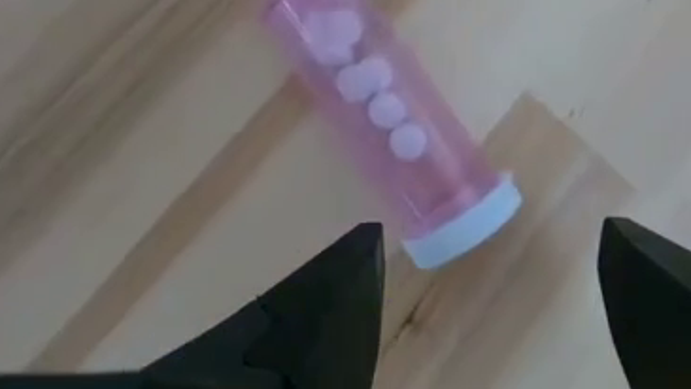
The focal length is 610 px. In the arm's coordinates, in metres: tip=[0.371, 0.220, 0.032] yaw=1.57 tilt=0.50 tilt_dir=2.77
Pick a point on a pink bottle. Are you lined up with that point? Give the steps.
Pink bottle: pixel (454, 202)
Going straight down, the gripper lands at: (478, 243)
Offset right in the image ≈ -0.005 m
Offset up in the image ≈ 0.007 m
Image right, in the arm's axes = (cos(yaw), sin(yaw)) = (cos(1.57), sin(1.57)) = (0.001, 1.000)
Image up, in the arm's axes = (-sin(yaw), cos(yaw)) = (-1.000, 0.001)
Move = offset right × image right + offset up × image up = -0.005 × (0.001, 1.000) + 0.007 × (-1.000, 0.001) = (-0.007, -0.005) m
Target = tip + move = (0.371, 0.220) + (-0.007, -0.005) = (0.364, 0.215) m
Distance to move = √((-0.007)² + (-0.005)²) = 0.009 m
Lined up (within 0.02 m)? 0.009 < 0.02, so yes
